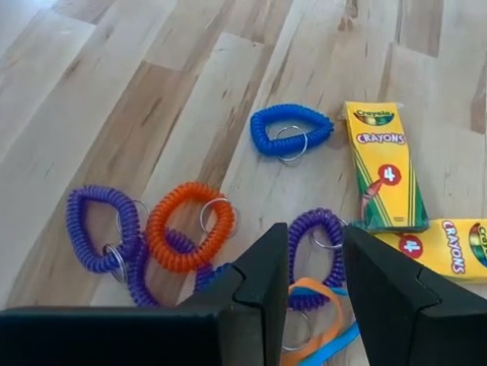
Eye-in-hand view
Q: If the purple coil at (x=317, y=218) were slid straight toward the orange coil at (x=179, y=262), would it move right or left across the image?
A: left
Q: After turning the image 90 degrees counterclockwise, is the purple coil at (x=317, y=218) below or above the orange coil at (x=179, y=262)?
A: above
